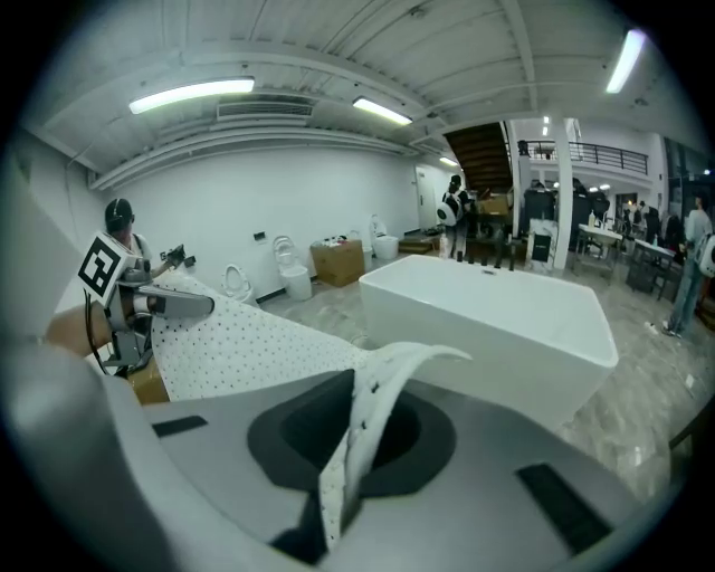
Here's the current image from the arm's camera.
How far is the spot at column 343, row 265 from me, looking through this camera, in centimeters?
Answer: I'd say 258.4 centimeters.
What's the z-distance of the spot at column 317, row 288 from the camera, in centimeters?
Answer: Close to 277.0 centimeters.
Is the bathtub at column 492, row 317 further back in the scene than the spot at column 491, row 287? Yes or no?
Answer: No.
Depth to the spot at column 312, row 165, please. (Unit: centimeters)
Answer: That's 259.8 centimeters.
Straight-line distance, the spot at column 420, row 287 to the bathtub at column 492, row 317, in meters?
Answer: Roughly 0.456 meters.
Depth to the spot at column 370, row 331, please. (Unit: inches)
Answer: Roughly 53.8 inches.
